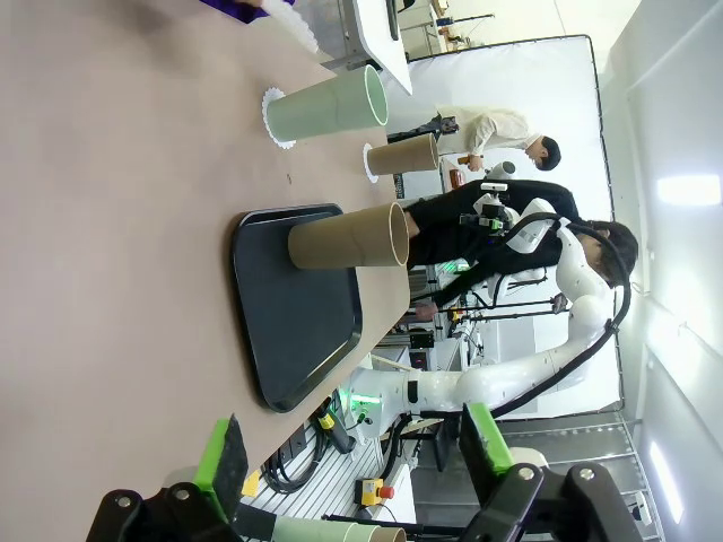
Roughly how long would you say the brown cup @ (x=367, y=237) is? 16.9 cm
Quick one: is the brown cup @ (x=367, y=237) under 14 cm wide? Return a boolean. true
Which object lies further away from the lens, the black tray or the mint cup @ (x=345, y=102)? the black tray
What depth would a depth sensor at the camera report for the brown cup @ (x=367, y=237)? 52.0 cm
